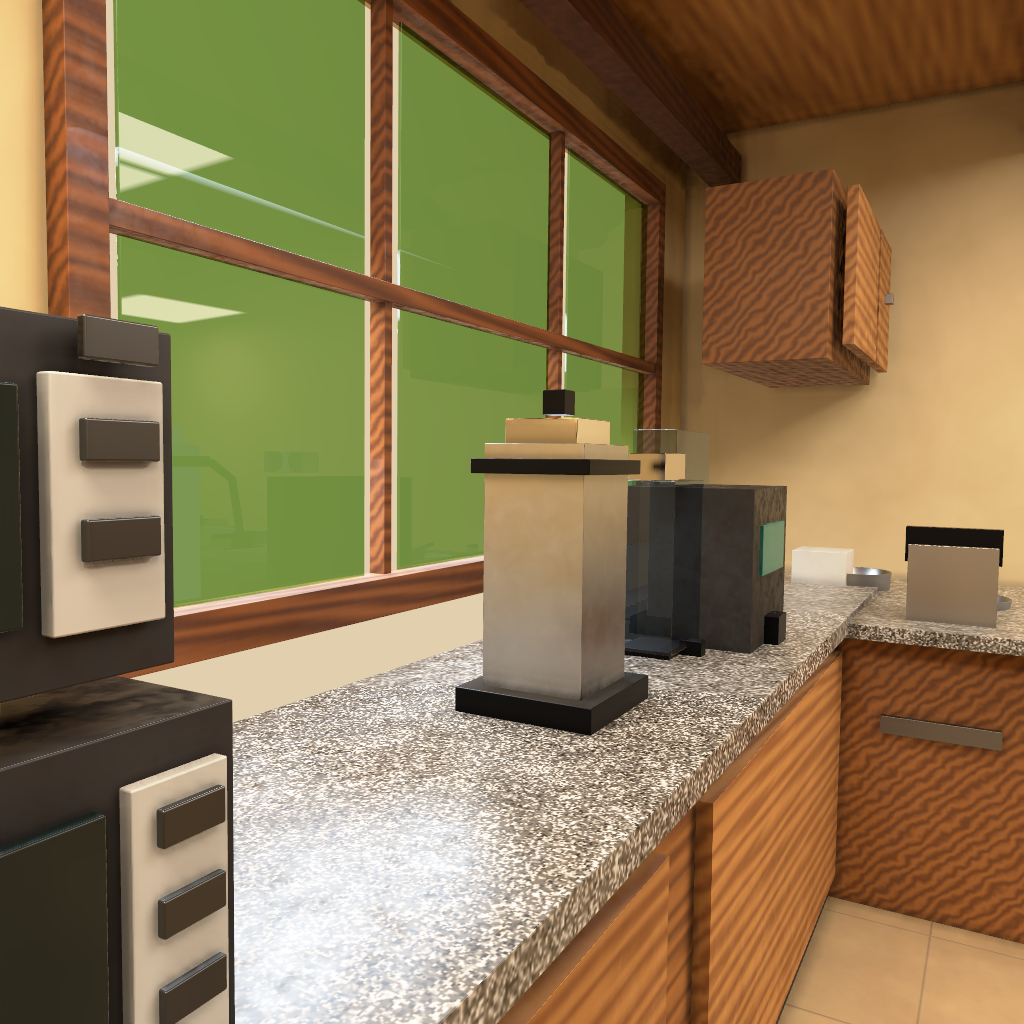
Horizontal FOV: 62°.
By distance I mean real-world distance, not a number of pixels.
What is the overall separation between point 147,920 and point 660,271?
12.274 feet

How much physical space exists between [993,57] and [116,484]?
13.296 ft

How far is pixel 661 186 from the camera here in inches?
154.89

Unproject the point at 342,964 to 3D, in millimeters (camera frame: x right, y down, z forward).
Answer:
(-169, 452, 855)

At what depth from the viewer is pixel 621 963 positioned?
1.235m

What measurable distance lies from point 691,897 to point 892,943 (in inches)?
59.88

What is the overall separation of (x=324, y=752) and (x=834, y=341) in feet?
8.035

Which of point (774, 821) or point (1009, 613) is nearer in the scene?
point (774, 821)

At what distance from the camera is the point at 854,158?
4.006m

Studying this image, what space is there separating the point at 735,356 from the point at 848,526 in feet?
4.525

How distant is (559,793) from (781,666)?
3.388 feet

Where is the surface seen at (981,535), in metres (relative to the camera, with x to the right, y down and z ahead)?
(1.540, 0.077, 2.808)

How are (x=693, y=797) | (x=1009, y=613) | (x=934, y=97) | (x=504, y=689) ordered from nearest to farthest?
(x=693, y=797) < (x=504, y=689) < (x=1009, y=613) < (x=934, y=97)

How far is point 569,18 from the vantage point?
265.7 centimetres

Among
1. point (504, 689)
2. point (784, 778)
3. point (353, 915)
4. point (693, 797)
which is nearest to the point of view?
point (353, 915)

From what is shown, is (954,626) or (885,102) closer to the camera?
(954,626)

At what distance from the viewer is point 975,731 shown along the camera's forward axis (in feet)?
9.063

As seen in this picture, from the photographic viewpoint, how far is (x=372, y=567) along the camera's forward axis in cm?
230.4

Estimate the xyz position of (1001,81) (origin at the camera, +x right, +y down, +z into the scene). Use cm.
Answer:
(210.4, -185.1, 367.9)

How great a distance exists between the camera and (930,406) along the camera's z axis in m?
3.896

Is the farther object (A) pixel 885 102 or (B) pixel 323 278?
(A) pixel 885 102

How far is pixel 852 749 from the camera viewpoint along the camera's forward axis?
2970 millimetres

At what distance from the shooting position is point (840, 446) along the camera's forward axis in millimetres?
4094
